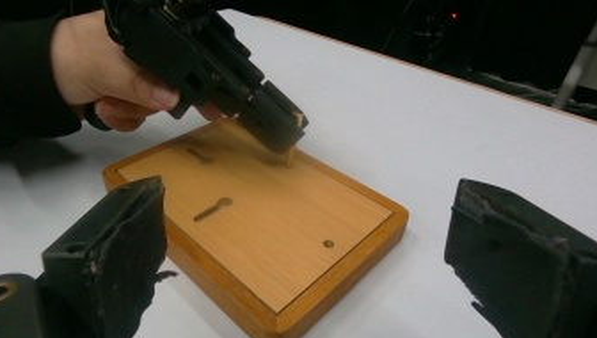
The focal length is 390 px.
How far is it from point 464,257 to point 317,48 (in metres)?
0.496

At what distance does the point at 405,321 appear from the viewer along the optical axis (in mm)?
201

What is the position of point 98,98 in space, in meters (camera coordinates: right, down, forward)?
(-0.135, -0.048, 0.252)

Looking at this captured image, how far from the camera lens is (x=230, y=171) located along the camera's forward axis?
264 mm

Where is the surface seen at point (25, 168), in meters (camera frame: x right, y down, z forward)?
(-0.212, -0.001, 0.283)

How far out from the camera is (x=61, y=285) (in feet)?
0.202

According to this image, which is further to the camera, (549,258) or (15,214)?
(15,214)

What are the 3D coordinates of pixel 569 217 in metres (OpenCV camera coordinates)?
(0.186, 0.034, 0.280)

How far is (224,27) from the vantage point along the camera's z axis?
0.266 m

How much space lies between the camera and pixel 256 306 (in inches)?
6.97

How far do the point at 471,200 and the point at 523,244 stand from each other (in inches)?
0.68

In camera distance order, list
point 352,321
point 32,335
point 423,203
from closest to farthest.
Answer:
point 32,335, point 352,321, point 423,203

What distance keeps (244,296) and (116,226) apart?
0.122 m

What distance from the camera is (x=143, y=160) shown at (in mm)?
267

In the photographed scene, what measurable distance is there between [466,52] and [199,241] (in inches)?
73.18

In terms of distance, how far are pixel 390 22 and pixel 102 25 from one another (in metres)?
1.594

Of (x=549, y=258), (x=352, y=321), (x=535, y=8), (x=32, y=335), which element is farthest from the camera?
(x=535, y=8)

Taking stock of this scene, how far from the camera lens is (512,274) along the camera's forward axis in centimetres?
8.0

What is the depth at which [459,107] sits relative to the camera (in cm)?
41.7

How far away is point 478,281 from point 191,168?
20.9 cm

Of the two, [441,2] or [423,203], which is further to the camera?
[441,2]

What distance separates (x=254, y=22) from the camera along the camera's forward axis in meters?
0.644

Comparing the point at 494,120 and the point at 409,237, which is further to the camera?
the point at 494,120
